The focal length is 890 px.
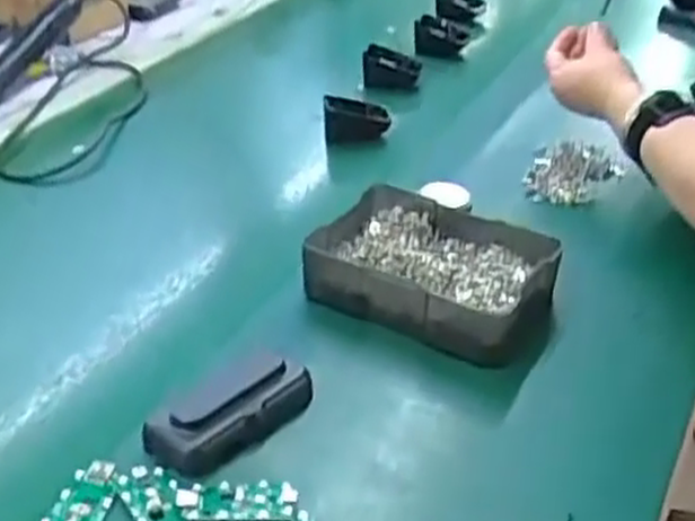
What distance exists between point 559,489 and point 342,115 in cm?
46.7

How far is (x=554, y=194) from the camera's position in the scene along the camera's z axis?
0.803 meters

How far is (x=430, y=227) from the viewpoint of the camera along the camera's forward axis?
2.280ft

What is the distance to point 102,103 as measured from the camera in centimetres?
98.8

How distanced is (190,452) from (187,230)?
52.1 cm

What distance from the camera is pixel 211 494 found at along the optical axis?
49.3 cm

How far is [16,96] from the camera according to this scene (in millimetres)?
1034

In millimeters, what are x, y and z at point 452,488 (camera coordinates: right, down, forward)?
(63, 138, 537)

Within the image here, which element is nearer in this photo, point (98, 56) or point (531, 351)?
point (531, 351)

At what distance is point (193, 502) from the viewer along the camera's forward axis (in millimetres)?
486

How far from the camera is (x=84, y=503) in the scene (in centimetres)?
48.6

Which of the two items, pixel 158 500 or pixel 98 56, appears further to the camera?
pixel 98 56

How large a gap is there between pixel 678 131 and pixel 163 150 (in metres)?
0.567

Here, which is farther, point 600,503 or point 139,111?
point 139,111

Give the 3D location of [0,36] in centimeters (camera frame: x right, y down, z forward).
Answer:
(-47.0, -30.4, 119.7)

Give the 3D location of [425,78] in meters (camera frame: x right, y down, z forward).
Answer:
(0.090, -0.211, 1.043)

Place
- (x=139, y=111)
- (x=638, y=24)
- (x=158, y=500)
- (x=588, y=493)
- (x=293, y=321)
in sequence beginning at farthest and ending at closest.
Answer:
(x=638, y=24), (x=139, y=111), (x=293, y=321), (x=588, y=493), (x=158, y=500)

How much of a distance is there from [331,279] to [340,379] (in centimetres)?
8.0

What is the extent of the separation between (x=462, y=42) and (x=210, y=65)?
1.165 ft

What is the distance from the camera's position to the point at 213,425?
51.8 centimetres

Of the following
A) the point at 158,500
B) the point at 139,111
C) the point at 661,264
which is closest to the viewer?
the point at 158,500

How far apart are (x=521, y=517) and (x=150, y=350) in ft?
0.971

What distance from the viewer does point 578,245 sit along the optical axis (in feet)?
2.477
